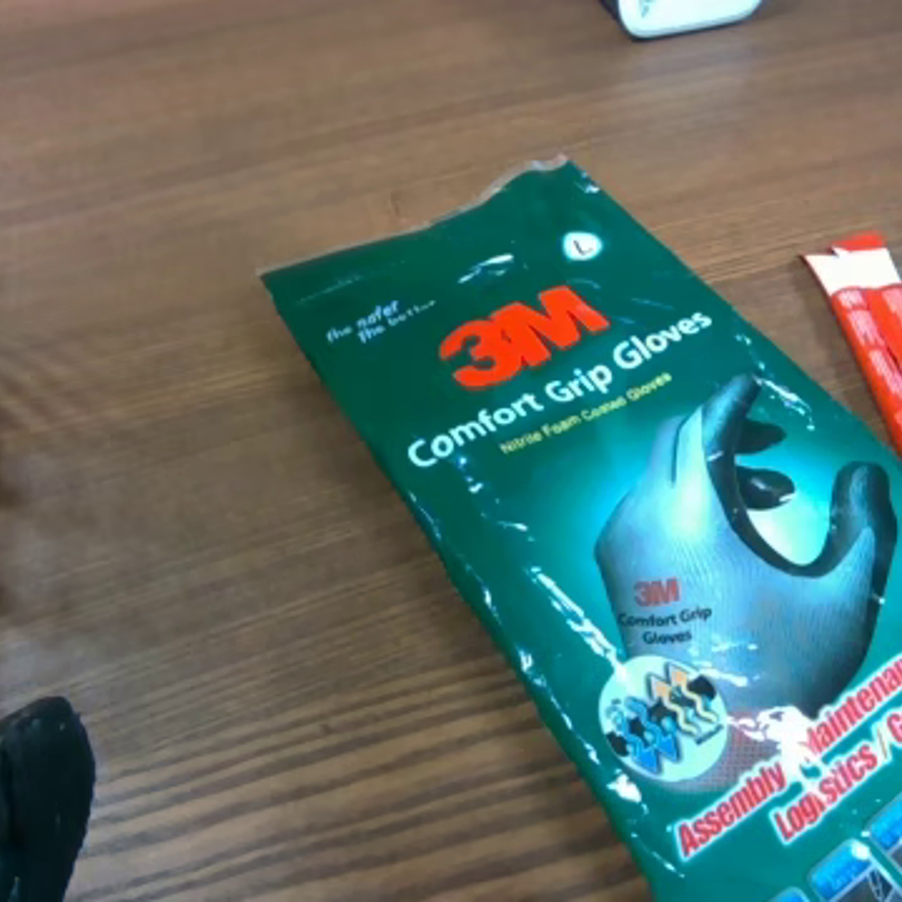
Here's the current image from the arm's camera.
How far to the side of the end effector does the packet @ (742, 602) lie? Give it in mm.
61 mm right to line up with the packet @ (742, 602).
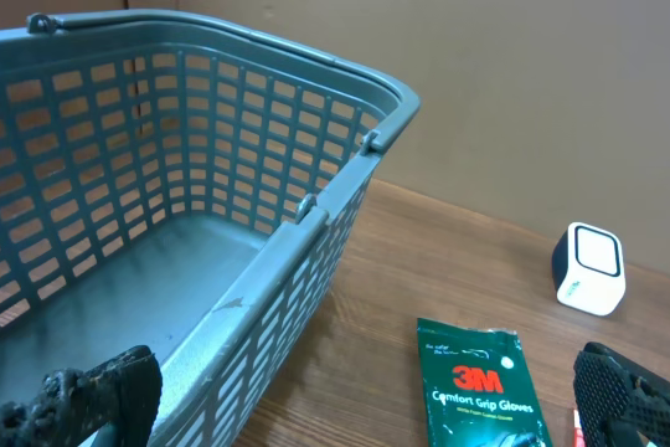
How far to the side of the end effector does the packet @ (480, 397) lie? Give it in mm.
121 mm right to line up with the packet @ (480, 397).
